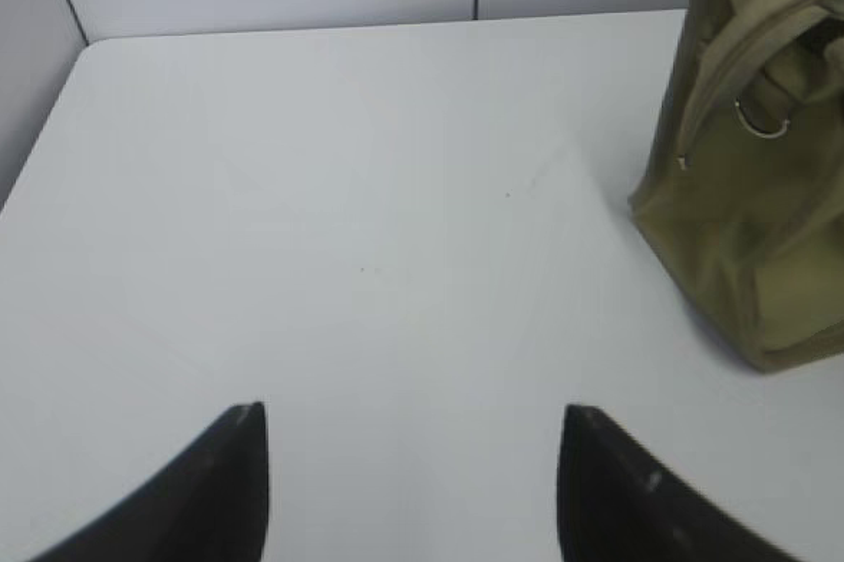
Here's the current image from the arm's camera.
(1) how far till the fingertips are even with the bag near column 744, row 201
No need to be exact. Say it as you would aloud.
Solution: twenty-nine centimetres
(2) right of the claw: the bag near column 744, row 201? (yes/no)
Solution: yes
